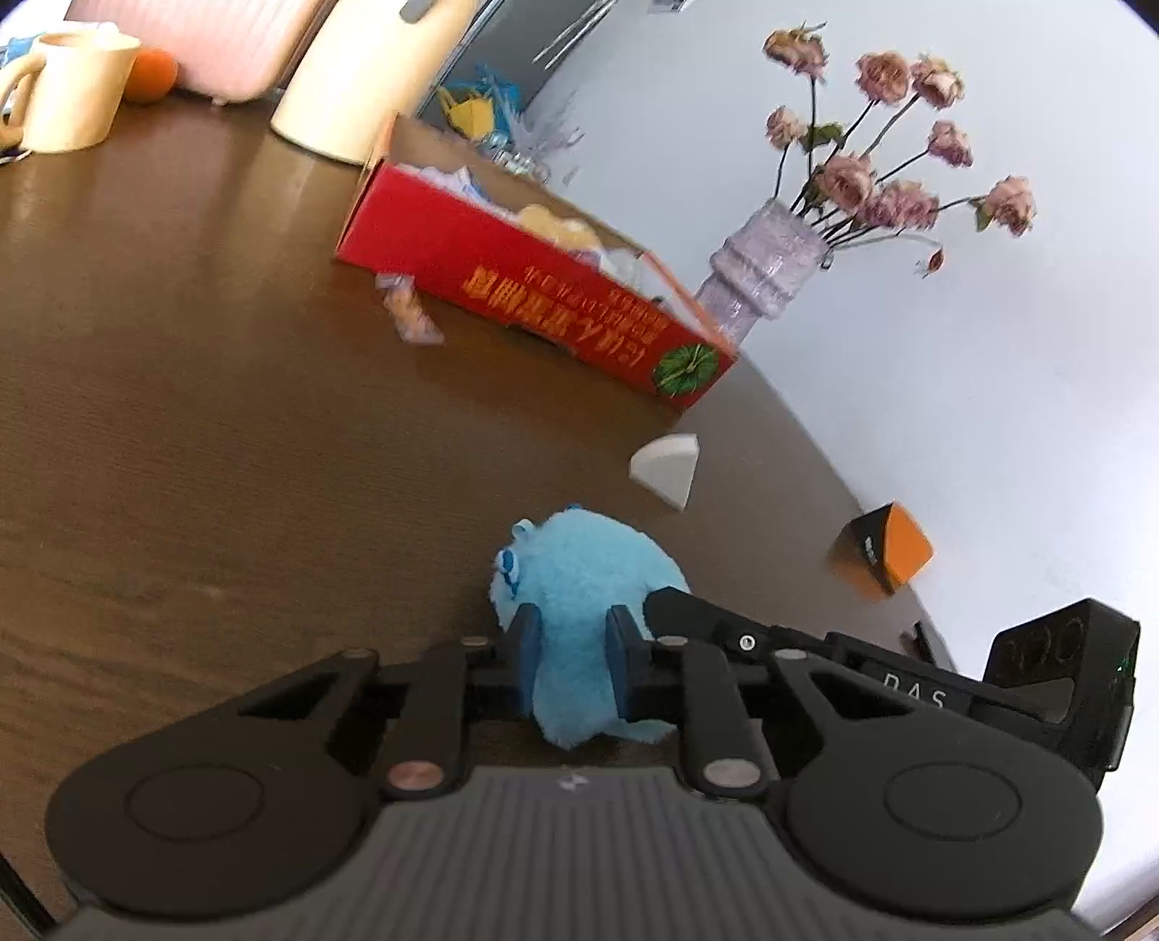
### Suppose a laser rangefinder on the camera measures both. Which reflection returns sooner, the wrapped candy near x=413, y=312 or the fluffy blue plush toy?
the fluffy blue plush toy

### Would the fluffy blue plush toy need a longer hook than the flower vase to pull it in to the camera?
no

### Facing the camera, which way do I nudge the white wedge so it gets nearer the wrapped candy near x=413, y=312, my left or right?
right

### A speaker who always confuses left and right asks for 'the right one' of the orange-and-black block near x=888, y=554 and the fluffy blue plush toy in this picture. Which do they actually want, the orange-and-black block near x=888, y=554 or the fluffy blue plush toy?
the fluffy blue plush toy

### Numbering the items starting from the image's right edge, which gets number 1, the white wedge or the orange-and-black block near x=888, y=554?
the orange-and-black block

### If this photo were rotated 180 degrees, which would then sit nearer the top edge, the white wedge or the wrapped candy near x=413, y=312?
the white wedge

